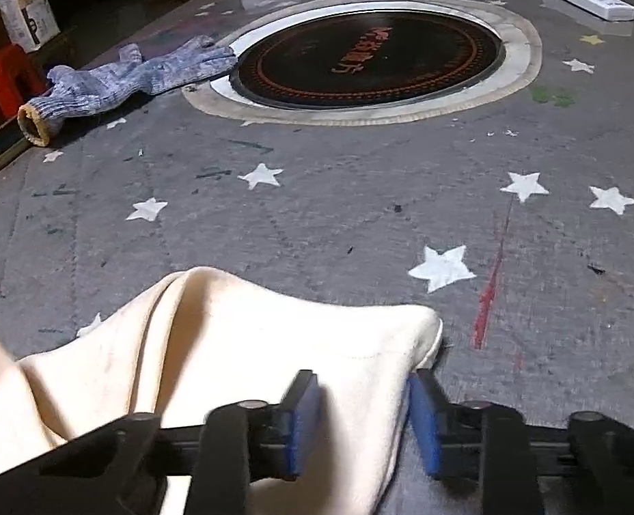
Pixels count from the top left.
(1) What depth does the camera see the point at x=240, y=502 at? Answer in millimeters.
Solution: 65 mm
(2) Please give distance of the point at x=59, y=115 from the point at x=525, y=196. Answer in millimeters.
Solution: 337 mm
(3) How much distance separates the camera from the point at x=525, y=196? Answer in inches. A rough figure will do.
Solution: 9 in
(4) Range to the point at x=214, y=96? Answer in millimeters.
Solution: 381 mm
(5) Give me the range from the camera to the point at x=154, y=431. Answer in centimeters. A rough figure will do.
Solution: 8 cm
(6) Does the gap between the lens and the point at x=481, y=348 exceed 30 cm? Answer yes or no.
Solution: No
